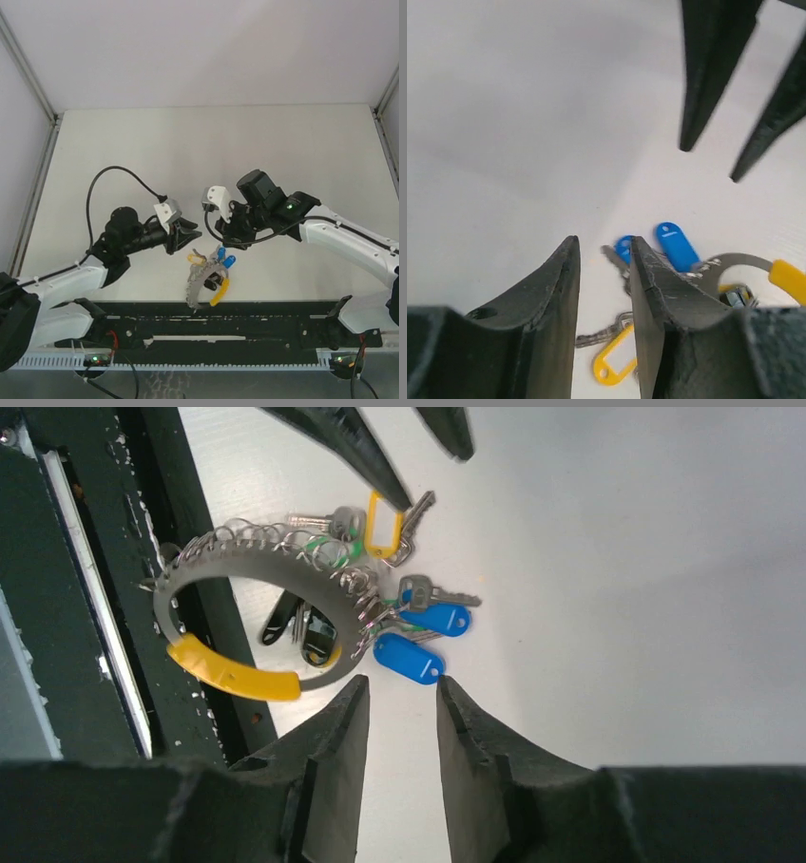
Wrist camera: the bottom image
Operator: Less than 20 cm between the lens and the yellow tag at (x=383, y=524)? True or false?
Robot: False.
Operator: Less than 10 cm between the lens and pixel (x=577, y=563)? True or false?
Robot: False.
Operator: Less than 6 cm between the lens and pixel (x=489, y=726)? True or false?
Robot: False.
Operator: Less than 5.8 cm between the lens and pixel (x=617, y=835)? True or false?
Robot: True.
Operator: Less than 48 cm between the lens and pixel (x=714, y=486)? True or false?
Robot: True.
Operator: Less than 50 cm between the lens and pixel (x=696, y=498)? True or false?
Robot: True.
